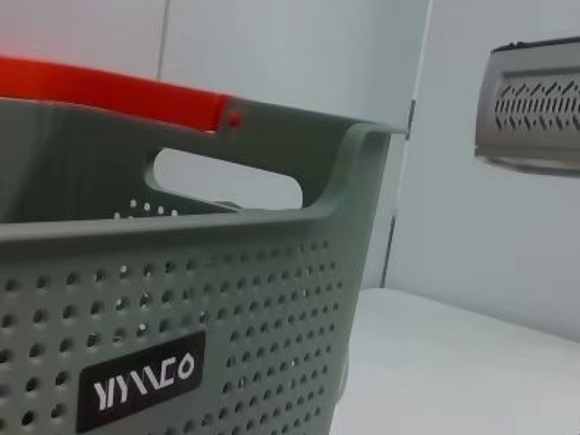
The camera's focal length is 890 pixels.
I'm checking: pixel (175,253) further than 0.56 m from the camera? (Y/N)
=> N.
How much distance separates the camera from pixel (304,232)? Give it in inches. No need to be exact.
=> 14 in.
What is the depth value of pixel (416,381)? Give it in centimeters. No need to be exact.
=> 67 cm.
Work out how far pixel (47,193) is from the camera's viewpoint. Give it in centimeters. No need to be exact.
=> 55 cm.
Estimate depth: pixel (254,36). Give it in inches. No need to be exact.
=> 28 in.
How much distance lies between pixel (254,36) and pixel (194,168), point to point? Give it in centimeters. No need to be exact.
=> 12 cm.
